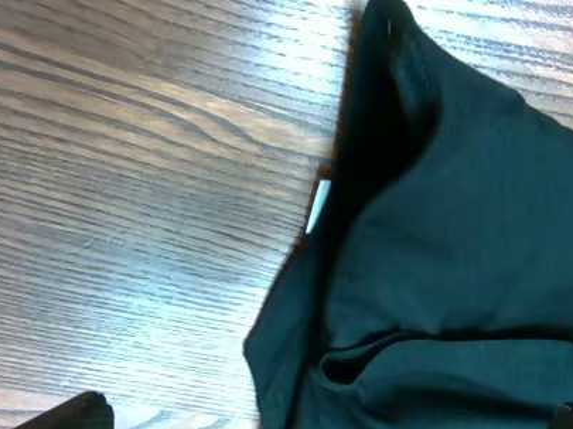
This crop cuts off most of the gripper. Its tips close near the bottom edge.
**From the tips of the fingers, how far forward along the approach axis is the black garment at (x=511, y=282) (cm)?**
Around 12.1 cm forward.

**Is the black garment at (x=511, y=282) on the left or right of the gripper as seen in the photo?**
Looks like right.

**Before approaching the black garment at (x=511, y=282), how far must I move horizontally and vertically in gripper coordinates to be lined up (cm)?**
It's 8.6 cm right and 3.6 cm down.

